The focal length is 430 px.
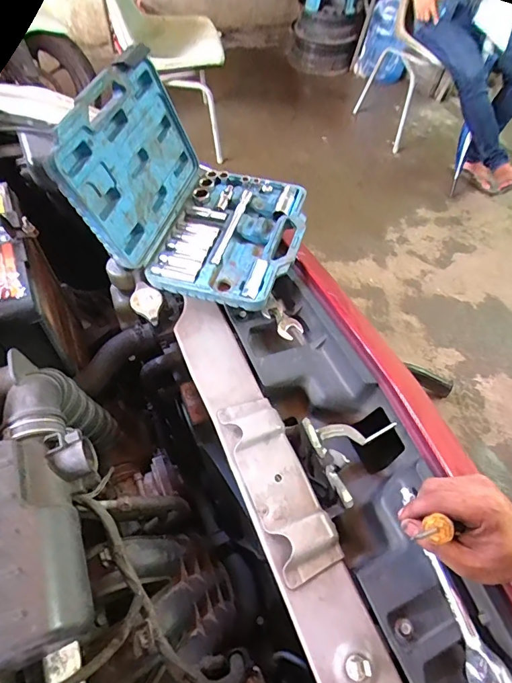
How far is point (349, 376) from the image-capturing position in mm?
541

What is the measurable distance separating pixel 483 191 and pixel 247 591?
2125 mm

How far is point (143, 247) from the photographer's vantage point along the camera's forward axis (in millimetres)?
596

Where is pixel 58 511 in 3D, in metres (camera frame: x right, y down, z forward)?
(-0.172, 0.148, 0.375)

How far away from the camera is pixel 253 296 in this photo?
1.836ft

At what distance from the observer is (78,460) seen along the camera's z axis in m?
0.400

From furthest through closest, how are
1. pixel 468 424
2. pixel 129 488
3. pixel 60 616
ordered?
pixel 468 424 > pixel 129 488 > pixel 60 616

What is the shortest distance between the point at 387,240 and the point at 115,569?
1.648 meters

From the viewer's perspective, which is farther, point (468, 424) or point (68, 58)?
point (68, 58)

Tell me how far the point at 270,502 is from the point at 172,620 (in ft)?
0.516

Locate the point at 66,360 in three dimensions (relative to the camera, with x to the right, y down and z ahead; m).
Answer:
(-0.266, 0.027, 0.603)

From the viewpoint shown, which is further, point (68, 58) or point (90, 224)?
point (68, 58)

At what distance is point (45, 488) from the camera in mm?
385

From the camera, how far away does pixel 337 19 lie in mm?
2098

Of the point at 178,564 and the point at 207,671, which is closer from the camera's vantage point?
the point at 207,671

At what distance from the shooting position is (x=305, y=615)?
0.397 metres

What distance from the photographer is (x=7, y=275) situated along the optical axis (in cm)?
52.8

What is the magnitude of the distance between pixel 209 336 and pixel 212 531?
34.3 centimetres

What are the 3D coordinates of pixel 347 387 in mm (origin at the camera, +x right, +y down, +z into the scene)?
(115, 58, 541)

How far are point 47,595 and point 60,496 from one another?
0.082 m

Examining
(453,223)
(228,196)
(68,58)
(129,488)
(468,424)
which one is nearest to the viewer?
(129,488)

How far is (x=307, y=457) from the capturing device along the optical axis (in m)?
0.505

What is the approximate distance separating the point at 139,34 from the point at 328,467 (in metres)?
1.888
